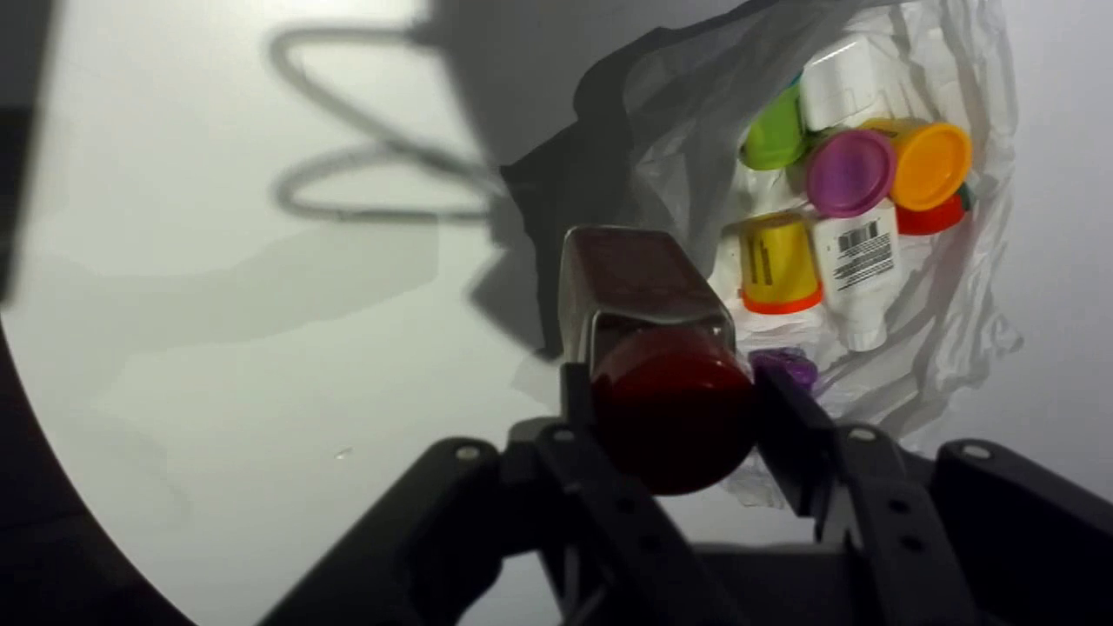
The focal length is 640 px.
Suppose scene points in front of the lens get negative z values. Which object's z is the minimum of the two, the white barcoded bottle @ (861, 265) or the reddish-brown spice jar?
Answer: the white barcoded bottle
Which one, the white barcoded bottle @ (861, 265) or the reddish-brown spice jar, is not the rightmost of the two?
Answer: the reddish-brown spice jar
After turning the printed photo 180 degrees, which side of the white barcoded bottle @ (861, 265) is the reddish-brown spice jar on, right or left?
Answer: right
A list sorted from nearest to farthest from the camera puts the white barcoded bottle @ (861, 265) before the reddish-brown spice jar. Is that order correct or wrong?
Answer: wrong
